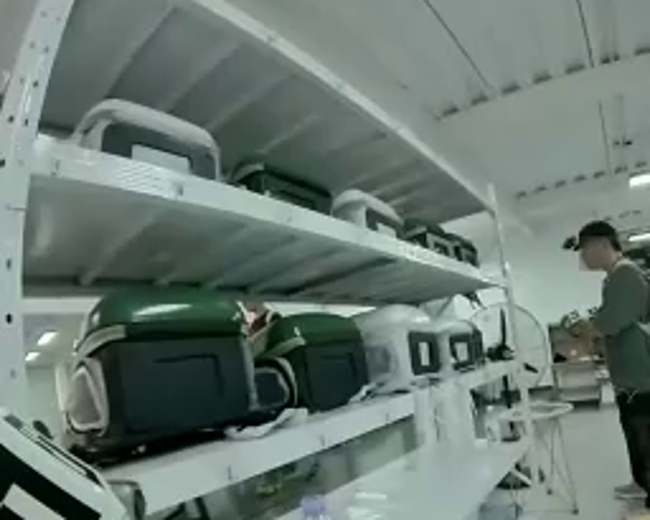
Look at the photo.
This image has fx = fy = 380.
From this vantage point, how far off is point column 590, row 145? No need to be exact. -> about 285 centimetres
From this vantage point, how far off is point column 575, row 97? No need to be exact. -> about 215 centimetres
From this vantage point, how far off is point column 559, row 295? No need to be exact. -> about 364 centimetres
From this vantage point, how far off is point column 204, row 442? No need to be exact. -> about 64 centimetres
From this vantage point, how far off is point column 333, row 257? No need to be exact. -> about 108 centimetres
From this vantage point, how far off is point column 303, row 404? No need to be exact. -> about 85 centimetres
